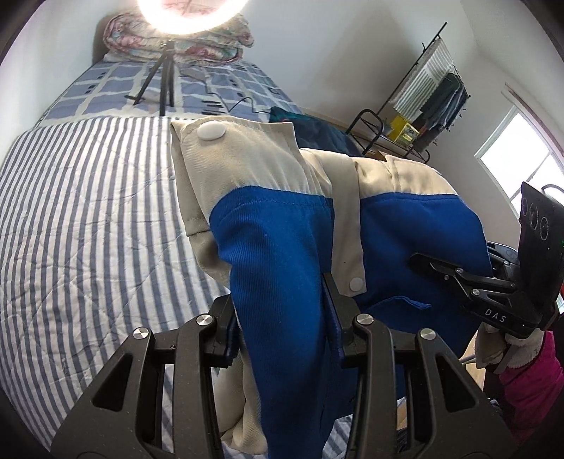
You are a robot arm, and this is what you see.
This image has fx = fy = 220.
distance from camera to point (134, 213)? Measure in cm. Leave out the unit. 26.6
Locate the black tripod and estimate the distance from the camera (cm). Don't guess: give null if it isn't shown. (166, 81), 38.1 cm
Where in the image can you see a dark navy garment? Don't guess: give null if it isn't shown. (317, 132)
From where the camera sits, does point (247, 264) lie nearer than point (449, 121)? Yep
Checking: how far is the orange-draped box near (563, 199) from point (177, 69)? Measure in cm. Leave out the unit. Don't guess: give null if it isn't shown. null
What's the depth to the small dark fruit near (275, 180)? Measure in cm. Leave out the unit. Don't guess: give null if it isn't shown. null
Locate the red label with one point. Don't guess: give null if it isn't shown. null
